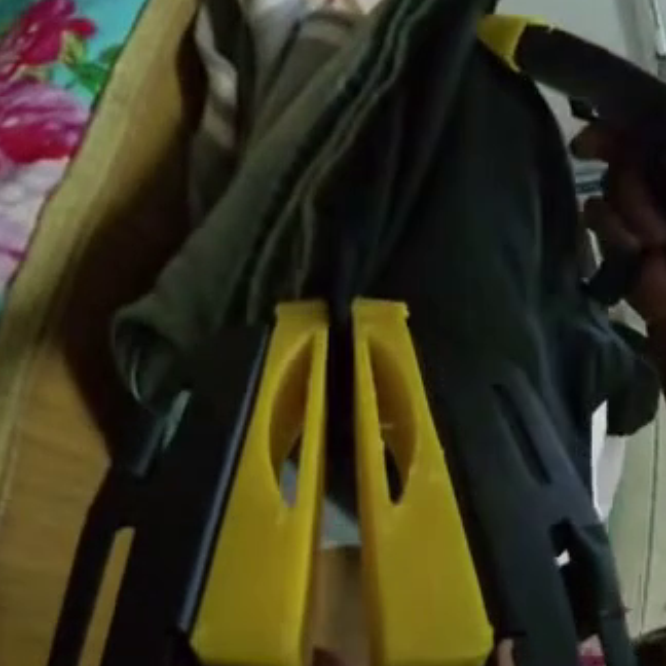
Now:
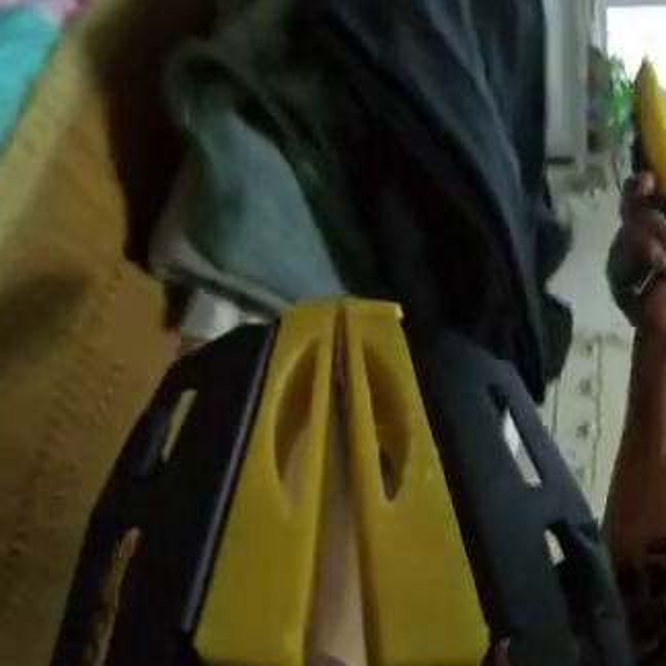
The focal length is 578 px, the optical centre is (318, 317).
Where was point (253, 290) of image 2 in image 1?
hidden
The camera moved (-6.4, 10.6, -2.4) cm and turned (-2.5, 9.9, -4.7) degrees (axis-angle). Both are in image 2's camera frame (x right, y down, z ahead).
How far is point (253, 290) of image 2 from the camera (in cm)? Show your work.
Same point in image 1: hidden, so can't triangulate
Depth by eye ≈ 29.0 cm
